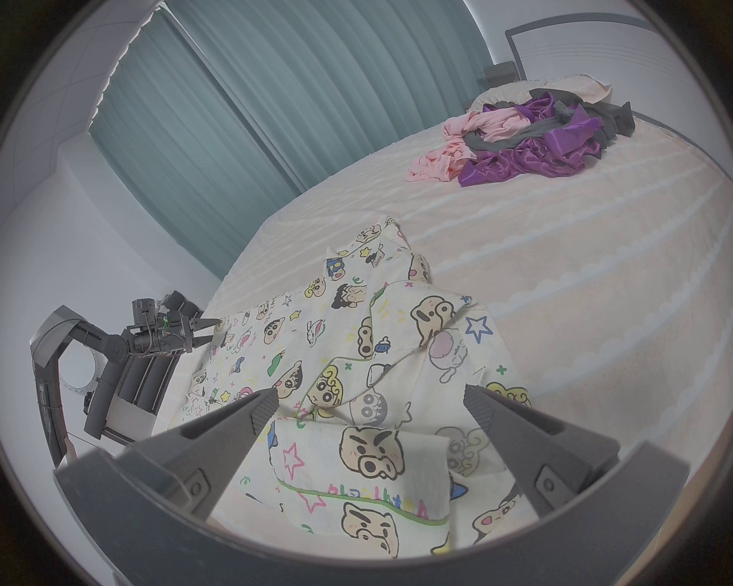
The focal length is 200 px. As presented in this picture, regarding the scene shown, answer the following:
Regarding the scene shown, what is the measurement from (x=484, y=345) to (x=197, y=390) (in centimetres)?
52.6

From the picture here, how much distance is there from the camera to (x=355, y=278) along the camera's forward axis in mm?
291

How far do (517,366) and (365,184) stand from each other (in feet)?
2.105

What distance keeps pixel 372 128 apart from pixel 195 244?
2174 mm

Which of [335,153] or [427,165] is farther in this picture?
[335,153]

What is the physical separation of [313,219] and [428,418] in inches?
24.19

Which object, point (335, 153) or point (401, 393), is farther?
point (335, 153)

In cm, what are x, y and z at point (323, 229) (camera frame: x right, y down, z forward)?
(-11.7, -17.4, 51.2)

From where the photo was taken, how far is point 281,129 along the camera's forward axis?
1.096 meters

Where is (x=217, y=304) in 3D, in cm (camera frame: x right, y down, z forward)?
(-56.6, 4.1, 64.3)

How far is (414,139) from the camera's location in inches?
31.65

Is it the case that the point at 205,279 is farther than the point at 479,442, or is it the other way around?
the point at 205,279

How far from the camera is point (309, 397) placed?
0.606ft

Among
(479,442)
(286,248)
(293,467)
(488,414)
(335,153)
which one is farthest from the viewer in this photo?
(335,153)

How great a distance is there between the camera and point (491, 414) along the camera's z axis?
0.068m

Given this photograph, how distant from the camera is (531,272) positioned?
16.4 cm

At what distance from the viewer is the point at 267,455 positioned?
15.6 centimetres

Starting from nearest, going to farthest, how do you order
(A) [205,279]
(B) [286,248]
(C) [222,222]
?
(B) [286,248]
(C) [222,222]
(A) [205,279]

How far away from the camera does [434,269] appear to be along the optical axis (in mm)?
232

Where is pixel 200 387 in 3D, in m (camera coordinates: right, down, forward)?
(-0.358, 0.203, 0.323)

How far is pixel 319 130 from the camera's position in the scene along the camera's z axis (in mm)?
1133

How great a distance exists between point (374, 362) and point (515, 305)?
142 mm

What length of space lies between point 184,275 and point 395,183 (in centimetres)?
242.4
